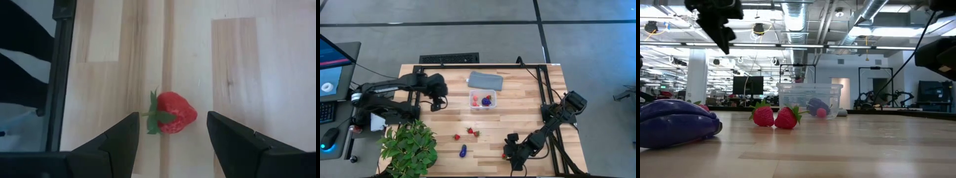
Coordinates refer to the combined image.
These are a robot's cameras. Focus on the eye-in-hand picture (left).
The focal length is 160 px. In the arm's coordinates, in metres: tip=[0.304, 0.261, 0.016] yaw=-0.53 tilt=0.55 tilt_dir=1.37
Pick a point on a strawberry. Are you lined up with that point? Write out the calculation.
Strawberry: at (172, 118)
Where the gripper would land: (174, 117)
Offset right in the image ≈ -0.002 m
Offset up in the image ≈ -0.001 m
Image right, in the arm's axes = (cos(yaw), sin(yaw)) = (cos(-0.53), sin(-0.53)) = (0.863, -0.506)
Image up, in the arm's axes = (-sin(yaw), cos(yaw)) = (0.506, 0.863)
Move = offset right * image right + offset up * image up = -0.002 * (0.863, -0.506) + (-0.001) * (0.506, 0.863) = (-0.002, 0.000) m
Target = tip + move = (0.304, 0.261) + (-0.002, 0.000) = (0.302, 0.261) m
Distance to move = sqrt((-0.002)^2 + 0.000^2) = 0.002 m
Lined up (within 0.02 m)? 0.002 < 0.02, so yes
